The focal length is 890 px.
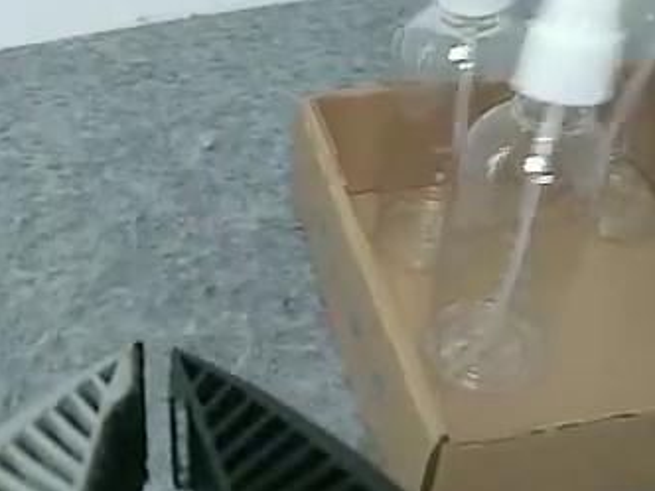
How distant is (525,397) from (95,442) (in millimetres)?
215

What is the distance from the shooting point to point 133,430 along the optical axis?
117mm

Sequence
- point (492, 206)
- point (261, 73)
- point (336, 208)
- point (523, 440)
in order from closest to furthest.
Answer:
point (523, 440), point (492, 206), point (336, 208), point (261, 73)

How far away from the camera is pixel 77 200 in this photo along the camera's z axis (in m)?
0.361

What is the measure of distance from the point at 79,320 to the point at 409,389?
135 mm

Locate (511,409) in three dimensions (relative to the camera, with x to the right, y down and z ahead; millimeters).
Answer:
(58, 52, 293)

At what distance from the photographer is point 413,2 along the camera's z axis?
0.495m

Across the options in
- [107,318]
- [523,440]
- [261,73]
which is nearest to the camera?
[523,440]

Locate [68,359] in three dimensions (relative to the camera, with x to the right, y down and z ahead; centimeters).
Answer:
(-8.9, 3.9, 30.0)

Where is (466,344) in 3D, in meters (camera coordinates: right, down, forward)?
(0.045, 0.032, 0.299)

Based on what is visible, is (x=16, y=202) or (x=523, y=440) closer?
(x=523, y=440)

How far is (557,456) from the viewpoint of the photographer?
0.783ft

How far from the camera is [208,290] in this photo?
1.069ft

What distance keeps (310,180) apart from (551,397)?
4.27 inches

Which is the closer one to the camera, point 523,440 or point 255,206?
point 523,440

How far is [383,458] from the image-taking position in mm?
271

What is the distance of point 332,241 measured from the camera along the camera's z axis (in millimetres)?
298

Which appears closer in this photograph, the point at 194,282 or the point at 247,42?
the point at 194,282

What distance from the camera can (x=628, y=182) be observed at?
0.368 m

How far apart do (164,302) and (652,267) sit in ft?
0.591

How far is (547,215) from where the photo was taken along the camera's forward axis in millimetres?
248

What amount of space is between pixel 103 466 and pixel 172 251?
0.794 ft

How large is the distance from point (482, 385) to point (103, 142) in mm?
198
